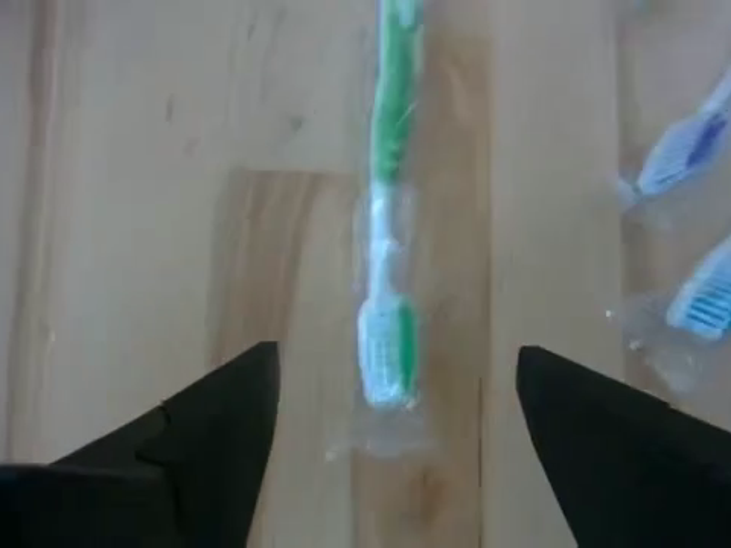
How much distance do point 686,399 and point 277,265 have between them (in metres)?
0.134

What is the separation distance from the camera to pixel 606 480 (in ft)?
0.248

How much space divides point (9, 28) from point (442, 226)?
149mm

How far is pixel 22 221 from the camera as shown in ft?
0.461

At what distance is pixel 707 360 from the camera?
15.9 cm

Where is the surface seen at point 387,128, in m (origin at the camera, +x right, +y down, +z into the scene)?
(0.007, -0.046, 0.157)

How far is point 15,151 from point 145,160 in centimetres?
3.8

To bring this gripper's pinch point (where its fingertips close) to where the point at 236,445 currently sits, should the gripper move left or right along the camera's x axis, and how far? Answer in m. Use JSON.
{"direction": "left", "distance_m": 0.029}

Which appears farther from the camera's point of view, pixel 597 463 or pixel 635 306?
pixel 635 306

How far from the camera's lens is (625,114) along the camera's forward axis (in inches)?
6.64

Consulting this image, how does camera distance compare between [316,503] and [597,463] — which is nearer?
[597,463]

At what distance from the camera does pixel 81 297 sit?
142mm

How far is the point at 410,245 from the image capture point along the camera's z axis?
0.153m

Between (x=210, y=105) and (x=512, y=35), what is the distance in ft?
0.332

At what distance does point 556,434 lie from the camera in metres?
0.090

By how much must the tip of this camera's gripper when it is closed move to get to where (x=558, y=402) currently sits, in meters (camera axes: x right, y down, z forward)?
(0.027, 0.003, -0.021)

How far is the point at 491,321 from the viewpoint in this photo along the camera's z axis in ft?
0.501

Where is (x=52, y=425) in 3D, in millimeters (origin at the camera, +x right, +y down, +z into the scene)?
(-89, 43, 137)

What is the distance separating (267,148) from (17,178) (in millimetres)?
73

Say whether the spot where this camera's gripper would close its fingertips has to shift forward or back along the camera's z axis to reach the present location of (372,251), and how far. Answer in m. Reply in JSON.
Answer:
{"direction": "forward", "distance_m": 0.043}

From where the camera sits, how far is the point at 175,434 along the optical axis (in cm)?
6.5

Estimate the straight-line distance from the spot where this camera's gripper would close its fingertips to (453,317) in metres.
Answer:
0.047

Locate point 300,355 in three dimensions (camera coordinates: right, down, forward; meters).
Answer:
(-0.019, 0.024, 0.145)

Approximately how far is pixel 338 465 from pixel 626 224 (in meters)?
0.120

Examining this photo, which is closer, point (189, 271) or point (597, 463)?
point (597, 463)
